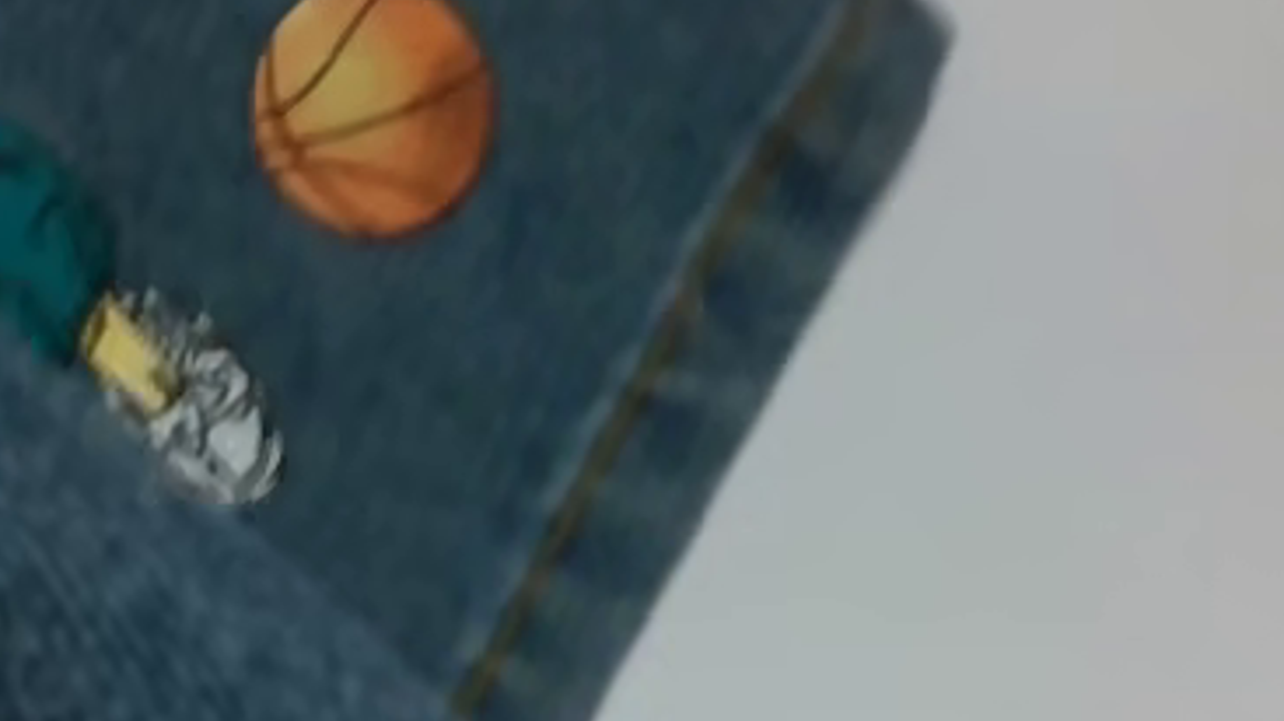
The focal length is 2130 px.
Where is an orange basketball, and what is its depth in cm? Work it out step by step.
Location: (376, 106)
Edge pixels: (253, 108), (495, 108)
Size in pixels = 495 − 253 = 242 px
True size ≈ 2.8 cm
Distance from the camera = focal length × true size / size in pixels = 2130 × 2.8 / 242 = 24.6 cm
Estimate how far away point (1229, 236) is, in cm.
28.8
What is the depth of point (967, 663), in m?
0.278
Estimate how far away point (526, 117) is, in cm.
24.8
